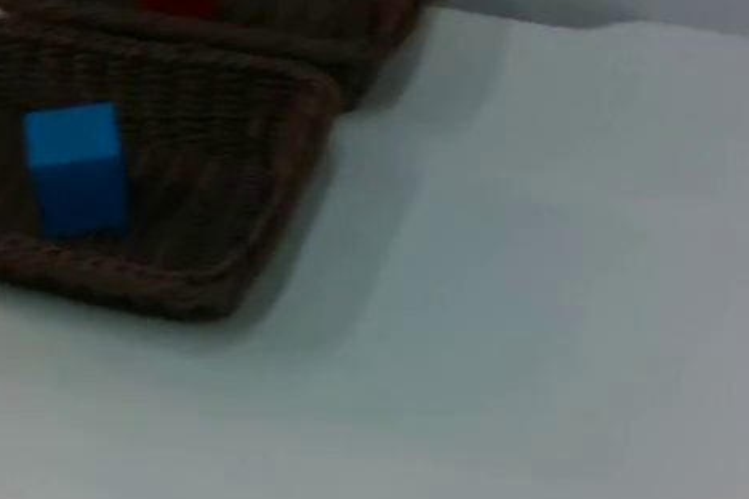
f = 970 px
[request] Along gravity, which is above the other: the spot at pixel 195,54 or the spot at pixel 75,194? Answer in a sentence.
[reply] The one that's higher is the spot at pixel 195,54.
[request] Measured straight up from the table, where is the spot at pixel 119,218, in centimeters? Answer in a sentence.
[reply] Measured up from the table, the spot at pixel 119,218 is at 2.0 cm.
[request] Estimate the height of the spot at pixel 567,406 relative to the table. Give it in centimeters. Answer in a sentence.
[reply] Measured up from the table, the spot at pixel 567,406 is at 0.0 cm.
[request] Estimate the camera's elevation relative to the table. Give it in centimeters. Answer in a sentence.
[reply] The lens's height over the table is 38.6 cm.
